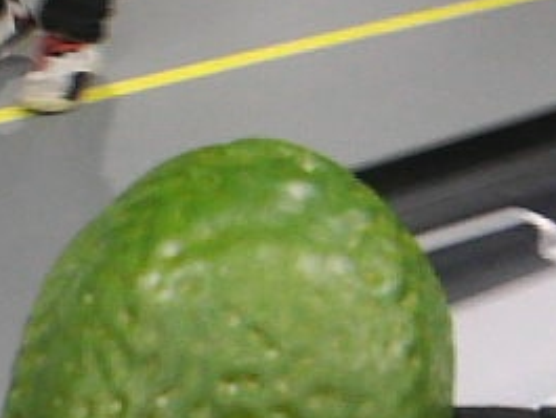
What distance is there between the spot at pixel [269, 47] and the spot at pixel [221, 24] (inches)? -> I get 7.0 in.
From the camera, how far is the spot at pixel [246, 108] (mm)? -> Roughly 2356 mm.
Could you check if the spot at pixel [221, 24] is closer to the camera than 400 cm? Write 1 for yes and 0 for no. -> 1
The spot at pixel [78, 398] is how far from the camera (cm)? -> I'd say 10.7 cm.
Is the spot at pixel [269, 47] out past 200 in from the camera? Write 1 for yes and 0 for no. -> 0
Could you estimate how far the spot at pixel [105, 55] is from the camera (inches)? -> Its depth is about 100.7 in.
